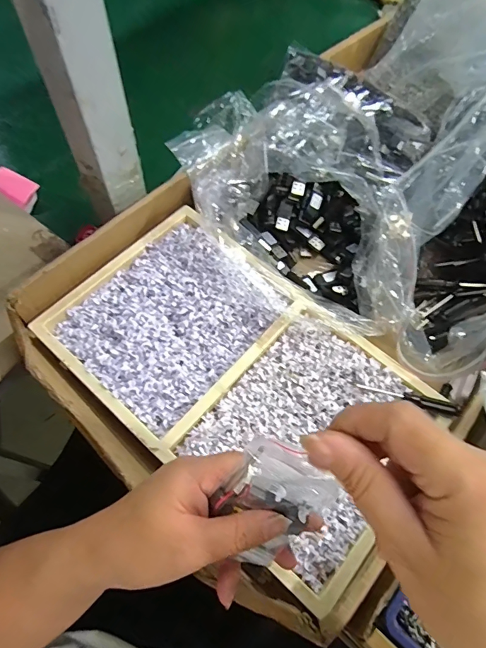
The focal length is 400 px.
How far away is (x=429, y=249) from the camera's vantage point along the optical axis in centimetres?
43.2

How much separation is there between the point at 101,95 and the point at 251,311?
209 millimetres

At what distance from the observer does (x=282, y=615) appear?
0.26m

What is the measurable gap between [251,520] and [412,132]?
0.41 m

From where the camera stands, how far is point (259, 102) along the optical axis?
0.34m

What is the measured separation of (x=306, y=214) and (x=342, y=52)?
269mm

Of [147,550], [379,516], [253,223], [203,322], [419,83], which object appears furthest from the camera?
[419,83]

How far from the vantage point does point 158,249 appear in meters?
0.40

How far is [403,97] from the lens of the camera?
48.5 centimetres

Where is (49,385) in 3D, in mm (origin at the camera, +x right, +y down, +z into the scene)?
(-154, 49, 319)

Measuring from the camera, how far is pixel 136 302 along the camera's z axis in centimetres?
36.3

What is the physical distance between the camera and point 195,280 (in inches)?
14.97

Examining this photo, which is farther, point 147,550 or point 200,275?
point 200,275

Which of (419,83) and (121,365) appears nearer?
(121,365)

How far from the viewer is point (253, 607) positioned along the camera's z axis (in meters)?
0.27

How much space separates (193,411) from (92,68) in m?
0.26

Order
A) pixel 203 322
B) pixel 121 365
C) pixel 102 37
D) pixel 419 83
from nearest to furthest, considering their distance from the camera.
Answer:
pixel 102 37 < pixel 121 365 < pixel 203 322 < pixel 419 83

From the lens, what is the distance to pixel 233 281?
382 millimetres

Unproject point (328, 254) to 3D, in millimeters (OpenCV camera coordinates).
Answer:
(92, -75, 431)

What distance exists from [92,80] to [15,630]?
34.5cm

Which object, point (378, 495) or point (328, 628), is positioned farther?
point (328, 628)

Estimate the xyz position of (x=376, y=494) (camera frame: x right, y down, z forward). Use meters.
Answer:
(0.052, 0.067, 0.157)

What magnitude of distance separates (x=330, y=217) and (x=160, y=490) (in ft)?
1.05
